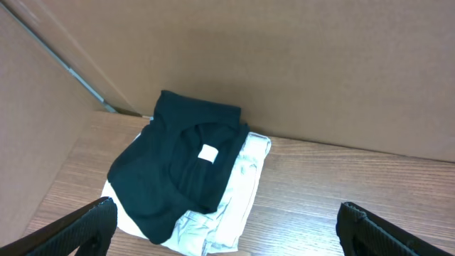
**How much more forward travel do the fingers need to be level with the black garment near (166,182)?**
about 22.6 centimeters

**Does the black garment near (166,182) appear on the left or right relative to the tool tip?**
left

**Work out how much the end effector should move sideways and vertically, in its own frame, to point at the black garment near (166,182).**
10.0 centimeters to the left / 17.0 centimeters down

